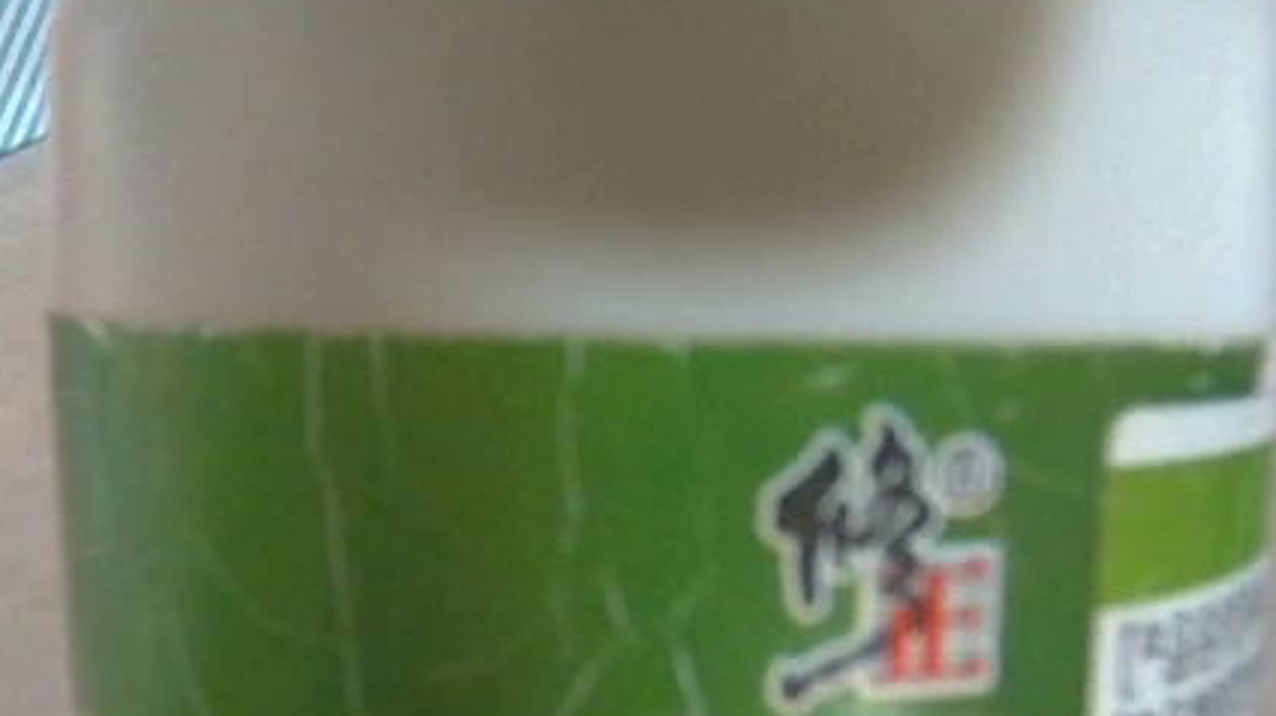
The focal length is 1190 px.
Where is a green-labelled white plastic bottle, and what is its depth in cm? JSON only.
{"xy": [675, 188], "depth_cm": 4.6}
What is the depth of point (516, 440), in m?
0.045
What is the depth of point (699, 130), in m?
0.046
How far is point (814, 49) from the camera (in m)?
0.046
